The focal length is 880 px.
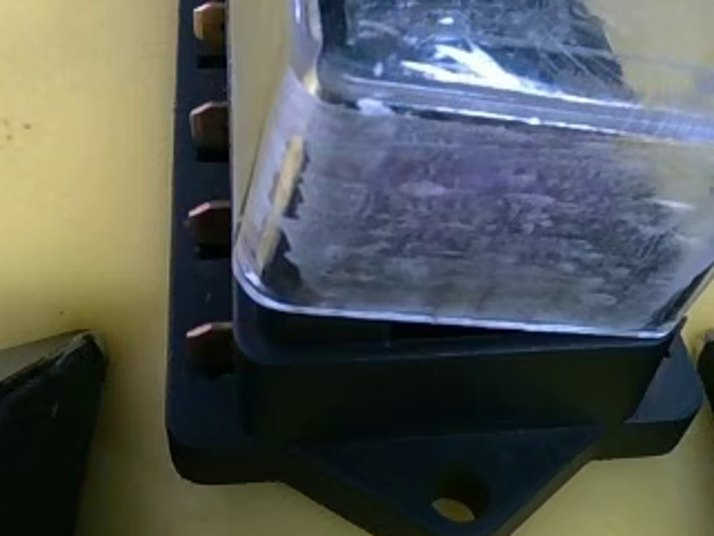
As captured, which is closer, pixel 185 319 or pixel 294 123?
pixel 294 123

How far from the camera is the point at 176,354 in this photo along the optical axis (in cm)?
8.6

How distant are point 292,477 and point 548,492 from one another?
0.025 meters

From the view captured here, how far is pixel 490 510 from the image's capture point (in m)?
0.082

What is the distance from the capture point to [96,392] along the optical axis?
0.094 m

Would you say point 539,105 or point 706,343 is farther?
point 706,343

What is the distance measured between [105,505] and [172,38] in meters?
0.077

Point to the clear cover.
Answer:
[497, 94]

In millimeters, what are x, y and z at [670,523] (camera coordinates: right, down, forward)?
(33, 27, 93)

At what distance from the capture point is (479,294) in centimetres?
7.7

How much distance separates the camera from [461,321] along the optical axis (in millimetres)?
79

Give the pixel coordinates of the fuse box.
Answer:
(432, 428)

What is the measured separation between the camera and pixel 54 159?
0.388 ft

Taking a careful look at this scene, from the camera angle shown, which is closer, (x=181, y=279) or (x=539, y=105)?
(x=539, y=105)

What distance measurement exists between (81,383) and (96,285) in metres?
0.020

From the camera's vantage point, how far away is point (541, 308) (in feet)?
0.258

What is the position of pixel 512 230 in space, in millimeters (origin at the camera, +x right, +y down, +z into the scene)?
(12, -3, 71)

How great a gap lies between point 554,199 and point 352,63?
0.064 feet

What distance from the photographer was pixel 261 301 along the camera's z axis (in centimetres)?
7.6
